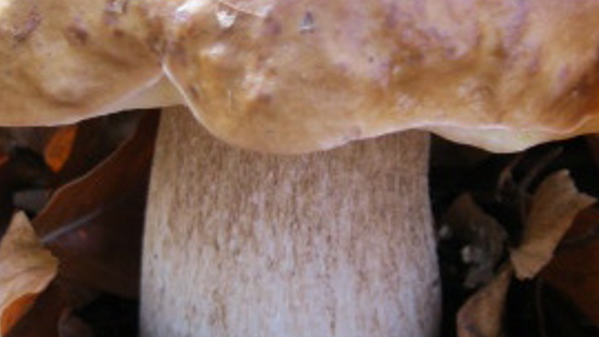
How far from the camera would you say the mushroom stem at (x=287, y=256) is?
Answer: 286mm
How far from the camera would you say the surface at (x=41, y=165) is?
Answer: 333mm
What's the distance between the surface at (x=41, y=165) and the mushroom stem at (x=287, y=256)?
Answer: 69mm
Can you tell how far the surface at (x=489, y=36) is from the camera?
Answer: 235mm
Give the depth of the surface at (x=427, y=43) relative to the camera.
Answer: 232mm
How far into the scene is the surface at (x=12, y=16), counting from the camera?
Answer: 242mm
